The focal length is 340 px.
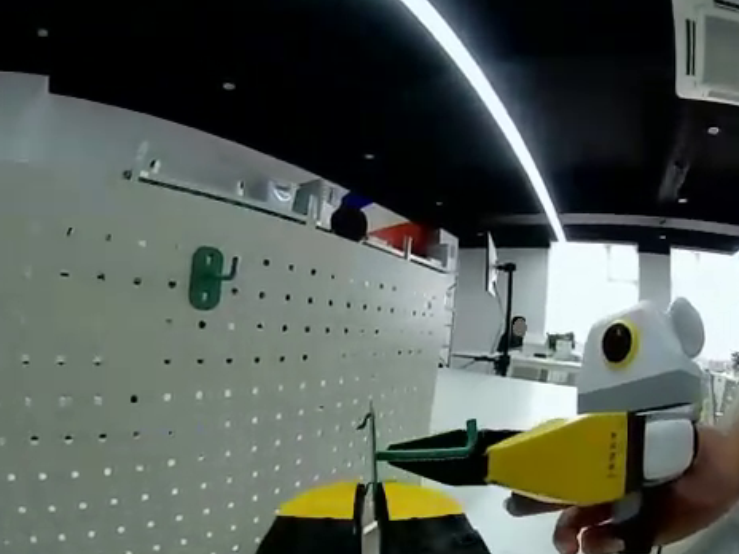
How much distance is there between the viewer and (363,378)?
0.36 metres

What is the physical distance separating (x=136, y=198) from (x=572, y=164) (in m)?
4.11

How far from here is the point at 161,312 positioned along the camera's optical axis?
19.3cm

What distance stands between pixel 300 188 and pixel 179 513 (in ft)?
9.65

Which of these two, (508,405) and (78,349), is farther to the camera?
(508,405)

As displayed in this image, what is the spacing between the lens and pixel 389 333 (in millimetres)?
396

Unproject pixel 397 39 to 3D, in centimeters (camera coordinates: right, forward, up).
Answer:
(19.4, 189.5, 165.7)

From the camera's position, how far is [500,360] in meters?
2.18

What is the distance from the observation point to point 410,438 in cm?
44.2

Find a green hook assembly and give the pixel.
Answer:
(371,448)

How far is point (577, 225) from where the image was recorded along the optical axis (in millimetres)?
4562

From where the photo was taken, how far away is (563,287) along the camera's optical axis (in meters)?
4.86

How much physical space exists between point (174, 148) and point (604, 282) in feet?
19.15

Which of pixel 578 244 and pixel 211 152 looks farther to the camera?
pixel 578 244

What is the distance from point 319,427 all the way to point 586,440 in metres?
0.28

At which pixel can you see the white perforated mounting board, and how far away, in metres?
(89, 413), 0.145 metres

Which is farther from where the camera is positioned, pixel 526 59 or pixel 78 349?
pixel 526 59

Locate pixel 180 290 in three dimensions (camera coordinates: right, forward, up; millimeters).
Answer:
(-129, 205, -6)

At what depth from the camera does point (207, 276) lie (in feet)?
0.73
